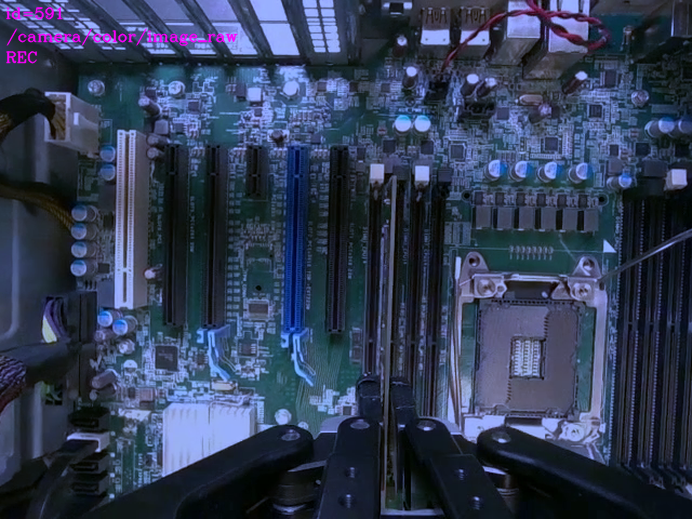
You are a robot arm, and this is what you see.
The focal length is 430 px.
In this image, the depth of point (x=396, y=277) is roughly 21.0 centimeters.
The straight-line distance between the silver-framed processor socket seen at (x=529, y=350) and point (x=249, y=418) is 14.3 centimeters.
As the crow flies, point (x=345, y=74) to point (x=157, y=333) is 16.2 centimeters.
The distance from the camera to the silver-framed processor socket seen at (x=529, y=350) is 21.0 centimeters.
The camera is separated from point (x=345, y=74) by 21.1 centimeters.
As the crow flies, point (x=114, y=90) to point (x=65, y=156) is 4.1 centimeters.
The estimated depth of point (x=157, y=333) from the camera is 21.8 centimeters.
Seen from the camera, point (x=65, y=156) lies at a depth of 21.3 centimeters.
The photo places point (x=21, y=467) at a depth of 20.3 centimeters.
